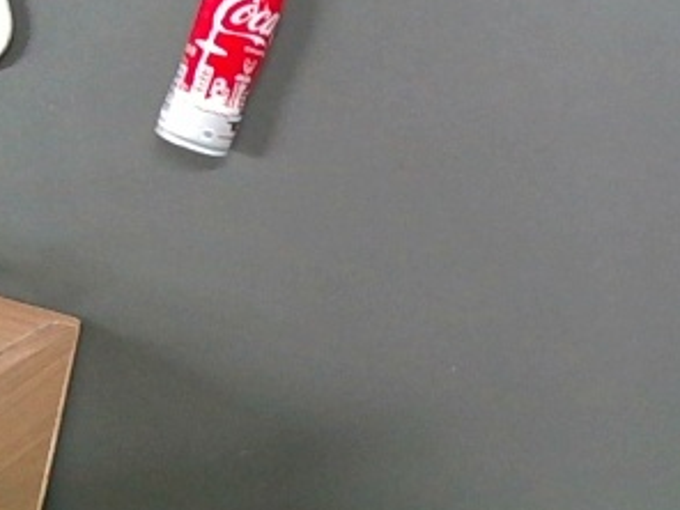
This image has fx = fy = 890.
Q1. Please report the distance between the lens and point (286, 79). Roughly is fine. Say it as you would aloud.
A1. Twenty-six inches

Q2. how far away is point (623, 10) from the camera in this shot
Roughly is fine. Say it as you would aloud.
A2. Twenty-four inches

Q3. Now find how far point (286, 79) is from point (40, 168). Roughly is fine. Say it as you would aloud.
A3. Eight inches

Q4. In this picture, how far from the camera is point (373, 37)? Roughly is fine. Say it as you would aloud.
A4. Twenty-five inches

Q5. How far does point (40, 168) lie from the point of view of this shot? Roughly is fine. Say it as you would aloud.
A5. Twenty-seven inches

